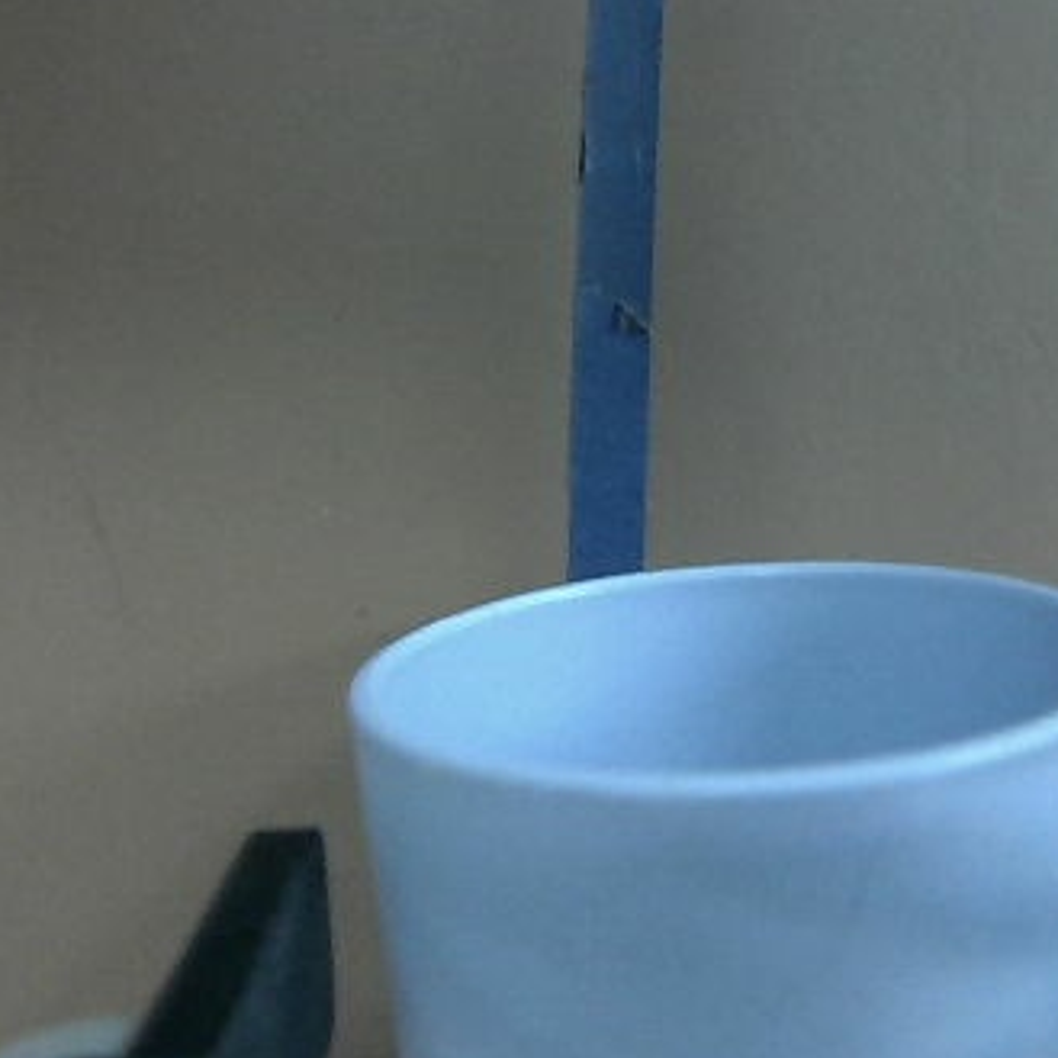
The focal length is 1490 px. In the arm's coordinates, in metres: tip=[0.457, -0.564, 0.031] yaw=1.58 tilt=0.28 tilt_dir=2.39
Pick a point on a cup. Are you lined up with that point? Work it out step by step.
Cup: pixel (747, 828)
Spot straight below the gripper: (754, 863)
Gap right in the image ≈ -0.009 m
Gap up in the image ≈ 0.012 m
Image right, in the arm's axes = (cos(yaw), sin(yaw)) = (cos(1.58), sin(1.58)) = (-0.009, 1.000)
Image up, in the arm's axes = (-sin(yaw), cos(yaw)) = (-1.000, -0.009)
Move = gap right × image right + gap up × image up = -0.009 × (-0.009, 1.000) + 0.012 × (-1.000, -0.009) = (-0.012, -0.009) m
New position = tip + move = (0.457, -0.564) + (-0.012, -0.009) = (0.445, -0.573) m
Length of the move = √((-0.012)² + (-0.009)²) = 0.015 m
Lined up (within 0.02 m)? 0.015 < 0.02, so yes
